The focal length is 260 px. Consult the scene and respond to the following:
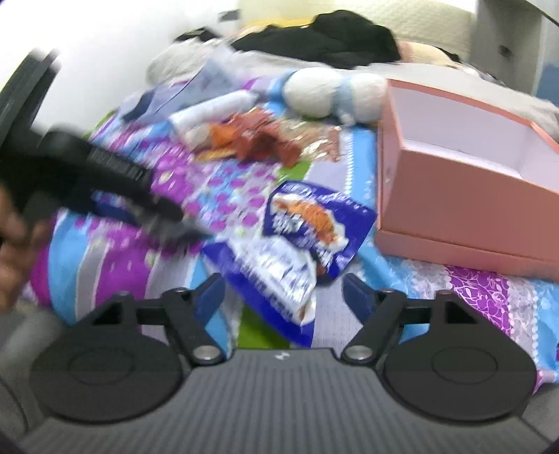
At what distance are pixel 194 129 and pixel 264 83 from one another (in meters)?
0.267

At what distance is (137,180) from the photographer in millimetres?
147

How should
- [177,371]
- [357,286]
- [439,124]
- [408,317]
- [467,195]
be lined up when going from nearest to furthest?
[177,371]
[408,317]
[357,286]
[467,195]
[439,124]

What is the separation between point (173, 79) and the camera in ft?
2.611

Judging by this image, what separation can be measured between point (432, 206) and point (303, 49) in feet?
2.429

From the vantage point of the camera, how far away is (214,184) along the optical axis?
34.9 centimetres

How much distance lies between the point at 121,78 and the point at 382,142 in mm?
1510

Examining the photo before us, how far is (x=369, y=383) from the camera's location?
45 millimetres

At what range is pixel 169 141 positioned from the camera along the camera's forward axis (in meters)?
0.464

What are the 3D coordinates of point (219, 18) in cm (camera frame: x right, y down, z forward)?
(-53.3, -162.1, 162.5)

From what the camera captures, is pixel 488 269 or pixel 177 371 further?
pixel 488 269

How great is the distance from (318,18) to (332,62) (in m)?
0.305

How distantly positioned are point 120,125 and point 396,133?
1.962ft

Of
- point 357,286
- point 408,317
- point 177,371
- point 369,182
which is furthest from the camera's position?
point 369,182

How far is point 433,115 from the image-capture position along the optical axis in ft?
1.309

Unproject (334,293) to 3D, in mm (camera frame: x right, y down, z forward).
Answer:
(45, 69, 220)

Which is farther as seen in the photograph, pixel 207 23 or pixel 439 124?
pixel 207 23

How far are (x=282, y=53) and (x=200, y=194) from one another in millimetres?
634

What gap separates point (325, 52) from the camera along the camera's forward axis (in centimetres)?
71.8

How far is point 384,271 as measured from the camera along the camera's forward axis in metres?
0.211

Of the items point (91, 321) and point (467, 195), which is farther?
point (467, 195)

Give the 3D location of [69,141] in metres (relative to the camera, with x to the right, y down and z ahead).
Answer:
(-0.129, -0.045, 0.111)

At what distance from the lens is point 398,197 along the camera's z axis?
0.687 feet
